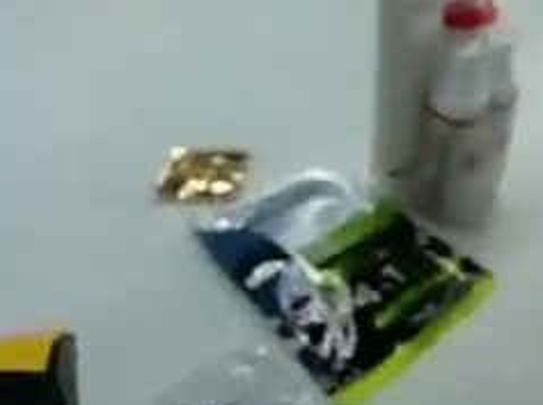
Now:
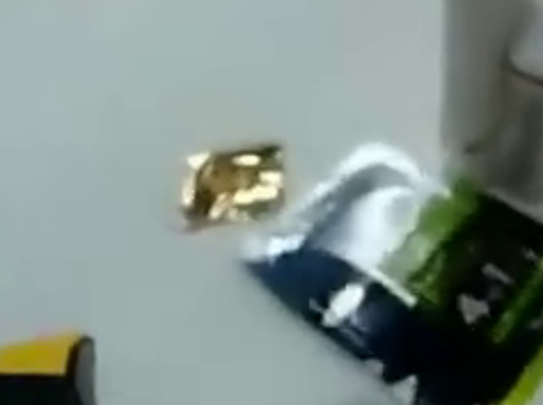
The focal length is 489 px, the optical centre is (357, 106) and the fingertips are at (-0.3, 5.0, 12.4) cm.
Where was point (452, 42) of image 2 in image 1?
[381, 82]
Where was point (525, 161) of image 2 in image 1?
[437, 189]
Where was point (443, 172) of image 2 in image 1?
[369, 191]
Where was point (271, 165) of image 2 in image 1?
[236, 167]
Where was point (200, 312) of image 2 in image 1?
[152, 263]
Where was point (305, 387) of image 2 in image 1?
[219, 333]
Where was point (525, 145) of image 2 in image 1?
[438, 175]
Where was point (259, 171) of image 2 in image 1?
[225, 169]
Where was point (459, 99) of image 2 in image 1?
[386, 131]
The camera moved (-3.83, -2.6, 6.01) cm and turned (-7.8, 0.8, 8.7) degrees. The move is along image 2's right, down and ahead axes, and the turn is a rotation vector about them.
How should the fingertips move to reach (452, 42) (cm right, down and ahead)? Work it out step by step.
Same point in image 1: (381, 82)
Lens distortion: small
Without the rotation = (381, 82) rotated by (7.8, -0.8, -8.7) degrees = (365, 12)
Parallax in x = 365 - 452 = -87 px
Pixels from centre = 365 - 357 = 8 px
Depth = (focal length * move right - pixels from centre * move ahead) / parallax = (489 * (-3.83) - 8 * 6.01) / (-87) = (-1872.87 - 48.08) / (-87) = -1920.95 / (-87) = 22.1 cm
Right of the camera = (x - centre x) * depth / focal length = (452 - 357) * 22.1 / 489 = 4.3 cm
Down from the camera = (y - centre y) * depth / focal length = (42 - 106) * 22.1 / 489 = -2.9 cm
From the fingertips = (right, down, depth) - fingertips = (4.3, -2.9, 22.1) - (-0.3, 5.0, 12.4) = (4.6, -7.9, 9.7) cm
Between the fingers? no
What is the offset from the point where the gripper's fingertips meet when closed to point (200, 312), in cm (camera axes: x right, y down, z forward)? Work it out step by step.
Same point in image 1: (152, 263)
Lens distortion: noticeable, but triangulation still works here
Without the rotation = (152, 263) rotated by (7.8, -0.8, -8.7) degrees = (172, 221)
Parallax in y = 221 - 312 = -91 px
Pixels from centre = 221 - 106 = 115 px
Depth = (focal length * move down - pixels from centre * move ahead) / parallax = (489 * (-2.6) - 115 * 6.01) / (-91) = (-1271.4 - 691.15) / (-91) = -1962.55 / (-91) = 21.6 cm
Right of the camera ~ -7.7 cm
Down from the camera ~ 10.1 cm
From the fingertips = (right, down, depth) - fingertips = (-7.7, 10.1, 21.6) - (-0.3, 5.0, 12.4) = (-7.4, 5.1, 9.2) cm
Between the fingers? no
